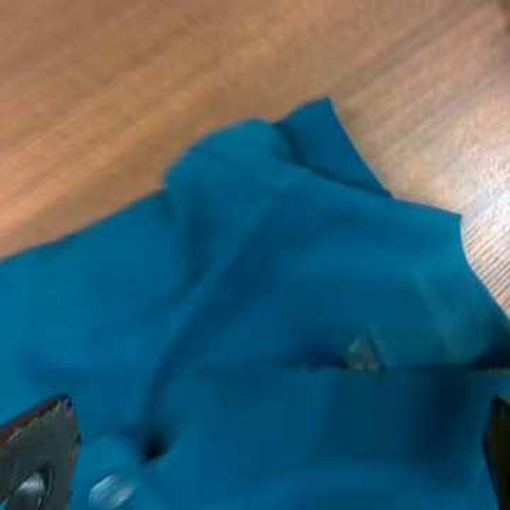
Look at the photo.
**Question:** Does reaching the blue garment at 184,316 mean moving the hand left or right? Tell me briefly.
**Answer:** Hmm, left.

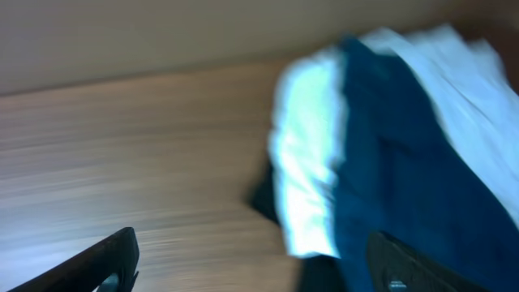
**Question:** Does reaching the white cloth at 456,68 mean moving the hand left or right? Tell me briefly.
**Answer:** Hmm, right.

